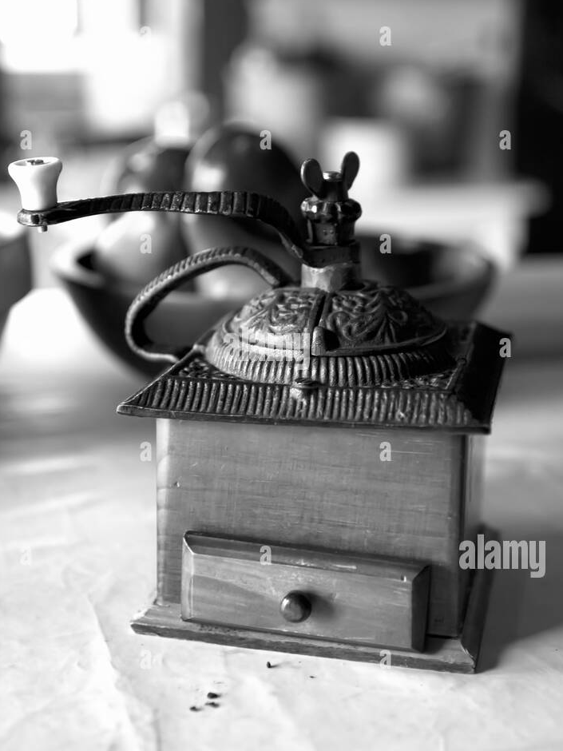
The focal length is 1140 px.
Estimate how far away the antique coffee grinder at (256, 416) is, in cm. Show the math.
Edges: (350, 152), (346, 660)
Actual size ~ 29.9 cm
Size in the image = sqrt((350 - 346)**2 + (660 - 152)**2) = 508 px
Depth = focal length * actual size / size in the image = 1140 * 29.9 / 508 = 67.1 cm
